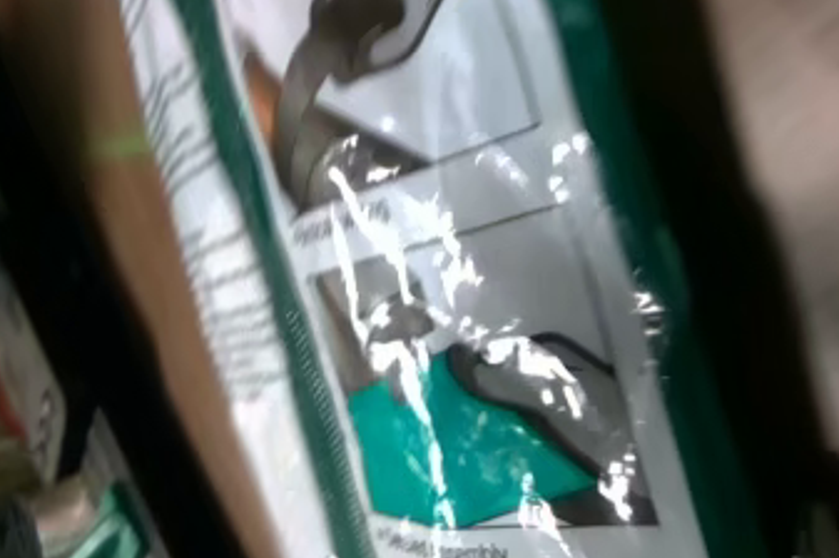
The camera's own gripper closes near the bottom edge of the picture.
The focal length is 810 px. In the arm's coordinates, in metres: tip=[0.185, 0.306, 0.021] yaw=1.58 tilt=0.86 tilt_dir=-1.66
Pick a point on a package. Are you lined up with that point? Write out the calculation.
Package: pixel (417, 457)
Where the gripper would land if lowered straight down: (506, 487)
Gap right in the picture ≈ -0.016 m
Gap up in the picture ≈ -0.003 m
Picture right, in the arm's axes = (cos(yaw), sin(yaw)) = (cos(1.58), sin(1.58)) = (-0.009, 1.000)
Picture up, in the arm's axes = (-sin(yaw), cos(yaw)) = (-1.000, -0.009)
Move = gap right × picture right + gap up × picture up = -0.016 × (-0.009, 1.000) + (-0.003) × (-1.000, -0.009) = (0.003, -0.016) m
Target = tip + move = (0.185, 0.306) + (0.003, -0.016) = (0.188, 0.290) m
Distance to move = √(0.003² + (-0.016)²) = 0.016 m
Lined up (within 0.02 m)? 0.016 < 0.02, so yes
